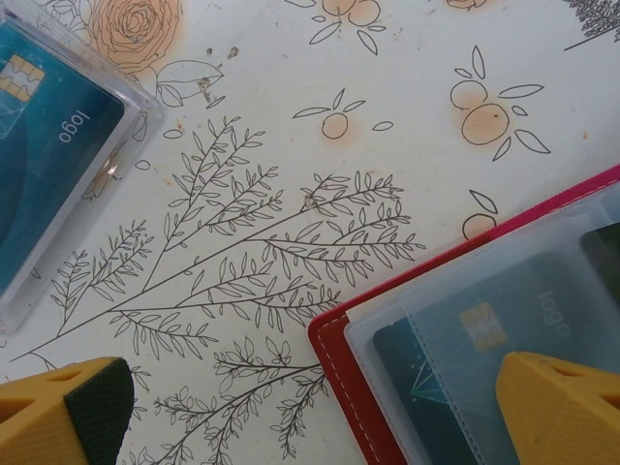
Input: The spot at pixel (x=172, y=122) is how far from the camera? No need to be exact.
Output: 5 in.
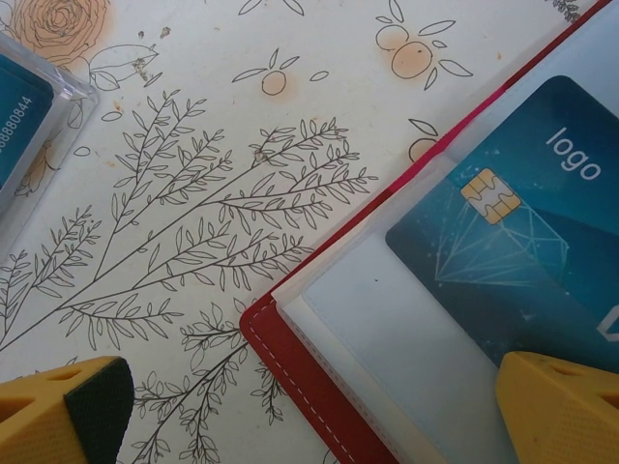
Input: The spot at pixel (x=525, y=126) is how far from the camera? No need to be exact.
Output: 4 in.
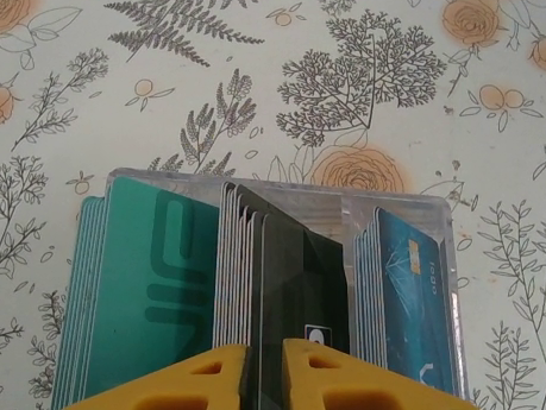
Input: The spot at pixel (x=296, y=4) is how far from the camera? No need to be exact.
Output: 9 in.
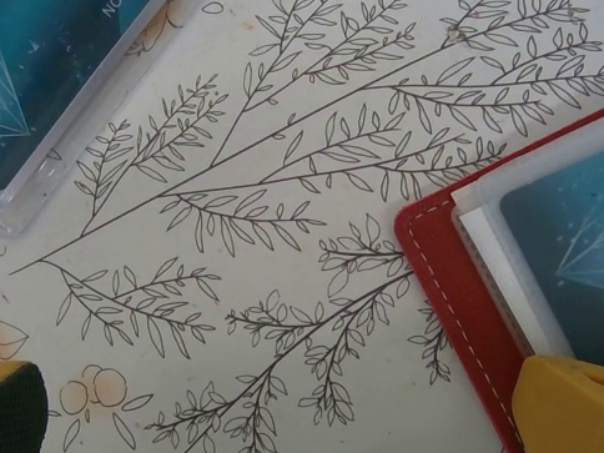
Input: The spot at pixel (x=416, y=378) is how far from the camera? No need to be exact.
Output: 4 in.
